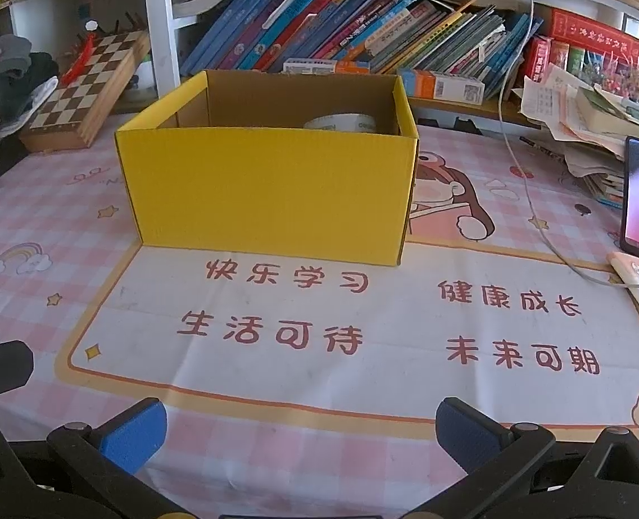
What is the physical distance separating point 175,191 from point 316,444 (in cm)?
22.5

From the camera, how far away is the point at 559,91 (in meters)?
0.569

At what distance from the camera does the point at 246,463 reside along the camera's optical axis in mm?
212

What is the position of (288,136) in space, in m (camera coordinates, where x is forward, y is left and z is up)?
(0.289, 0.022, 0.087)

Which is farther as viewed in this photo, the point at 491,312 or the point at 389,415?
the point at 491,312

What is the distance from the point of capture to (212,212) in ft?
1.102

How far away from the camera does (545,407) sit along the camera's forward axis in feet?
0.797

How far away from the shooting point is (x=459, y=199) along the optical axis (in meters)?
0.453

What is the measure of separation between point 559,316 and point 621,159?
0.935 feet

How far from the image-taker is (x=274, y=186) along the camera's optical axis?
0.316 metres

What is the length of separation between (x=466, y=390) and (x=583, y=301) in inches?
6.59

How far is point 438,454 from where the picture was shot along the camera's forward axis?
8.64 inches

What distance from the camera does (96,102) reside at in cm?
56.6

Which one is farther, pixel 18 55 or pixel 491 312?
pixel 18 55

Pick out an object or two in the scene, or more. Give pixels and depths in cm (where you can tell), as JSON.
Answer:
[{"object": "cable", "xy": [558, 254]}, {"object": "white tape roll", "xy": [340, 123]}, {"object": "yellow cardboard box", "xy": [268, 197], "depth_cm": 32.2}]

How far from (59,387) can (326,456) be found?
0.620 ft

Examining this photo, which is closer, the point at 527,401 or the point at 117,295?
the point at 527,401

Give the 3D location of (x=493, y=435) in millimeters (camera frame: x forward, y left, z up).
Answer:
(86, -41, -40)
